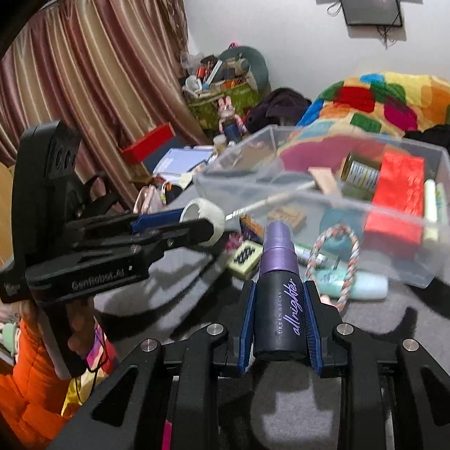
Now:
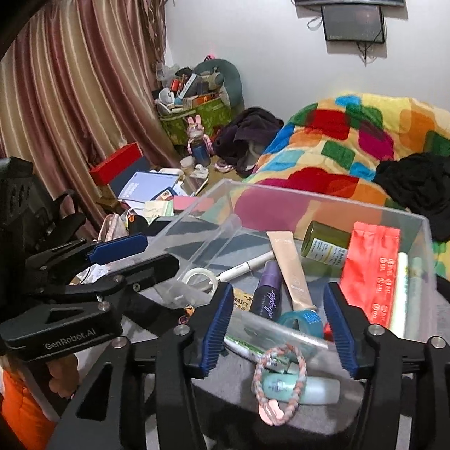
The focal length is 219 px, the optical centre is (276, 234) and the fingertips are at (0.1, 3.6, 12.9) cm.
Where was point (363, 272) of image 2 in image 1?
[394, 187]
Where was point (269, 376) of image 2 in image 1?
[320, 272]
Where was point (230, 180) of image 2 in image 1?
[274, 127]
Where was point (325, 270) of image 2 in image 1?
[362, 196]
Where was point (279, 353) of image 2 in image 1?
[333, 233]
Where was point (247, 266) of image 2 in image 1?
[293, 191]
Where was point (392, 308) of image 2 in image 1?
[423, 214]
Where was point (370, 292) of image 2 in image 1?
[401, 200]
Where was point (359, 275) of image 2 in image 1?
[391, 189]
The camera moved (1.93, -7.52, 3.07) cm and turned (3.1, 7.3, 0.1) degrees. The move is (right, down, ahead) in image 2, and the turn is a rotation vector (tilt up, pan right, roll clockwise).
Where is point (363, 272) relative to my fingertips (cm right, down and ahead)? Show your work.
Same point in image 1: (394, 187)
Lens distortion: too large to triangulate
Depth by eye: about 19.1 cm
Right of the camera: about 8.2 cm
Down from the camera: about 3.6 cm
From the fingertips = (right, down, depth) - fingertips = (8.2, 3.6, 19.1) - (0.1, 3.6, 12.9) = (8.1, 0.0, 6.2) cm
Between the fingers? no
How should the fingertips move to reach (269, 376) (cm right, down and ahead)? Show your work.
Same point in image 1: (320, 272)
Lens distortion: too large to triangulate
Depth by eye: about 15.2 cm
Right of the camera: about -0.6 cm
Down from the camera: about 11.7 cm
From the fingertips = (right, down, depth) - fingertips = (-0.6, 11.7, 15.2) - (0.1, 3.6, 12.9) = (-0.7, 8.1, 2.3) cm
Between the fingers? no
